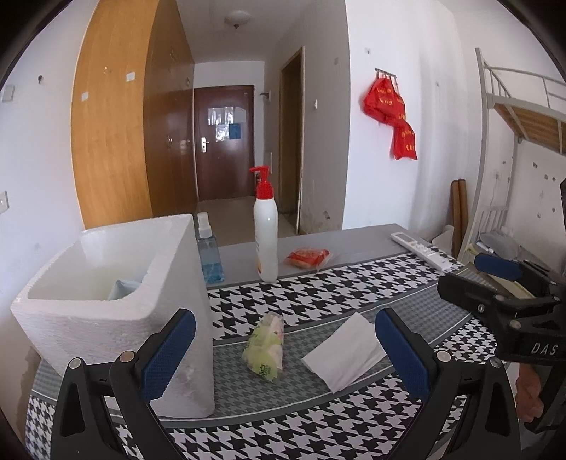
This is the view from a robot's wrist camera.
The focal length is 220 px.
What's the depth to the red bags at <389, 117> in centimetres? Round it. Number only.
112
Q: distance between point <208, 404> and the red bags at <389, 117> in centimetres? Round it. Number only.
158
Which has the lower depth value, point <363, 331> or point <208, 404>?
point <208, 404>
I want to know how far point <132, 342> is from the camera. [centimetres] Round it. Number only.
10
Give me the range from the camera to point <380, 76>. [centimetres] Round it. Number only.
105
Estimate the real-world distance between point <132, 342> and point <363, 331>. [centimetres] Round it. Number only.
27
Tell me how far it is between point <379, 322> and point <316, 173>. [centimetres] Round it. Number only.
179
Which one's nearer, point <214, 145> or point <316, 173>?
point <316, 173>
